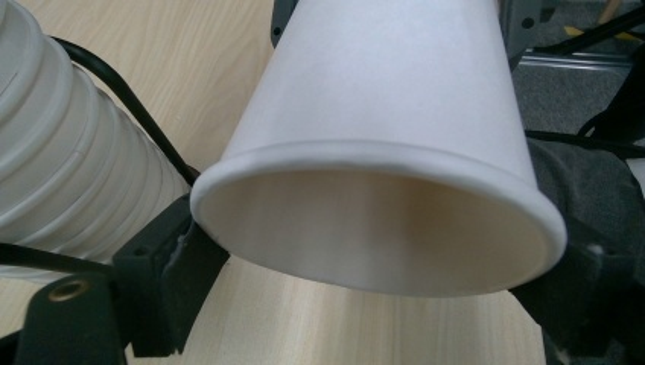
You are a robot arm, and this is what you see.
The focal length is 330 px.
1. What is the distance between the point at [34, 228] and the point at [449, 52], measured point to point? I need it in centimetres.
Approx. 14.0 cm.
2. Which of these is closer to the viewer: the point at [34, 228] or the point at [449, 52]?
The point at [449, 52].
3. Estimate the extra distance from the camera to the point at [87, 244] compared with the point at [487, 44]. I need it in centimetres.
Approx. 6.6 cm.
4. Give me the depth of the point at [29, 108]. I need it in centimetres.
Approx. 9.9 cm.
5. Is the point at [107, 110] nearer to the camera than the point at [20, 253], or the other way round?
The point at [20, 253].
